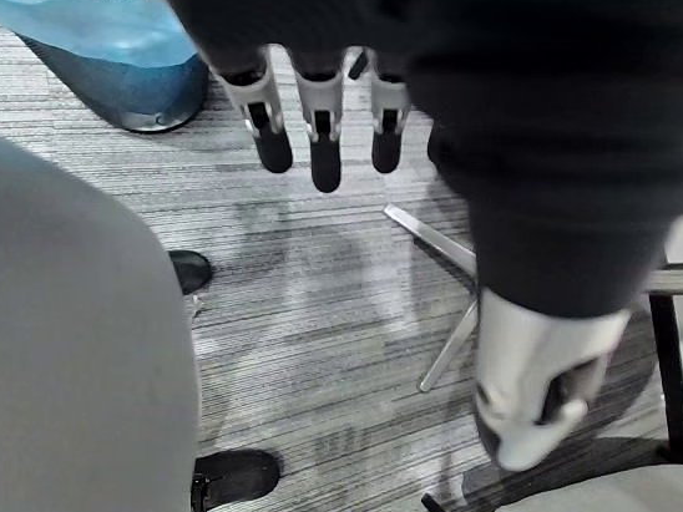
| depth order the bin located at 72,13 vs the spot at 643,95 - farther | the bin located at 72,13 |
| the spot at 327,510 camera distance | 58.0 centimeters |
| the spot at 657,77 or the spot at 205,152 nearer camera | the spot at 657,77 |
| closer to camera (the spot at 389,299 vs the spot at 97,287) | the spot at 97,287 |
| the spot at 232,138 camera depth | 57.2 centimeters |
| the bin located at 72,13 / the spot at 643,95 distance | 33.1 centimeters |
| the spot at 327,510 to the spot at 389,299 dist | 33.3 centimeters |
